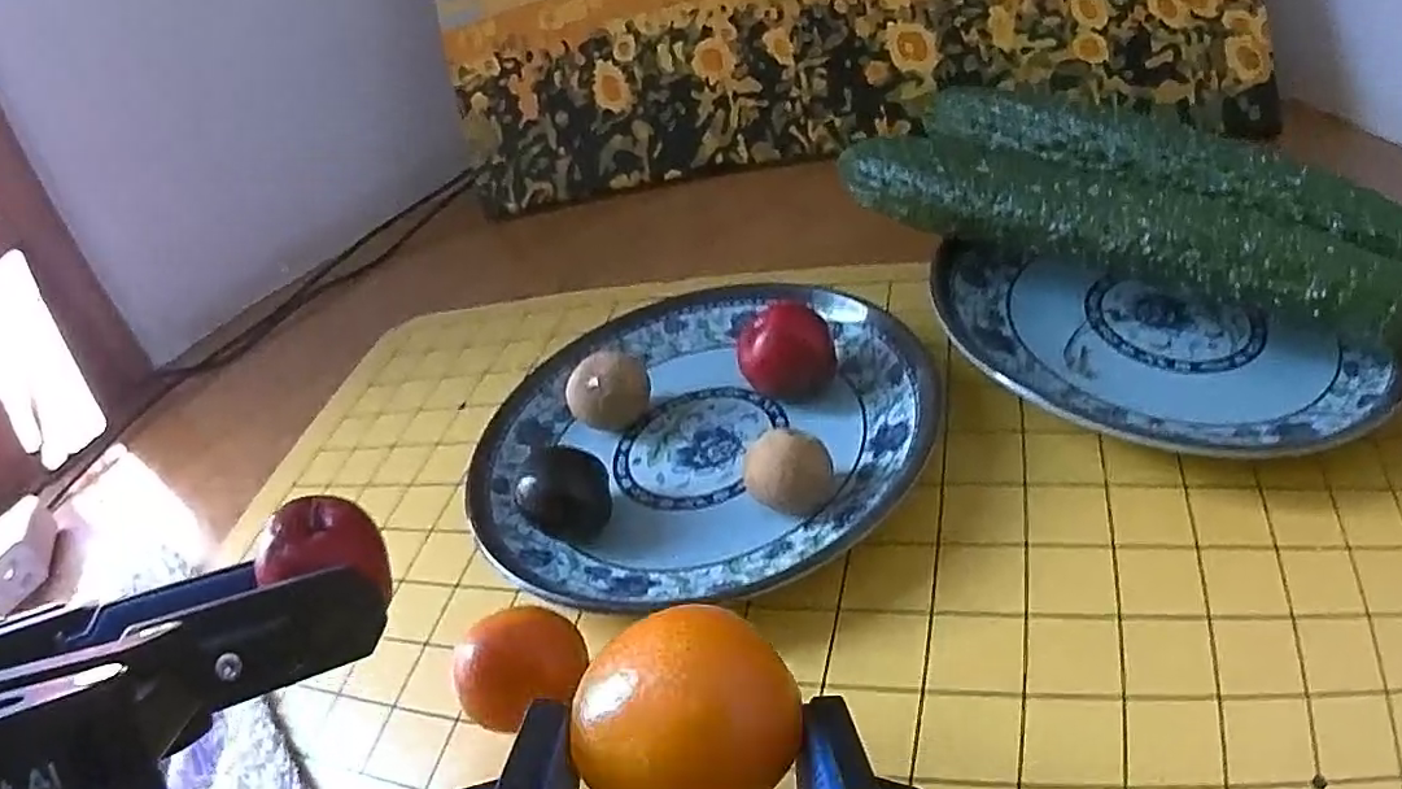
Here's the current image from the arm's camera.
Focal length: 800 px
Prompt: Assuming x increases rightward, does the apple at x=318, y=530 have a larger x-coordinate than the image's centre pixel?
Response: no

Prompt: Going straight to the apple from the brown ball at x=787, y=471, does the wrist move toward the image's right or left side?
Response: left

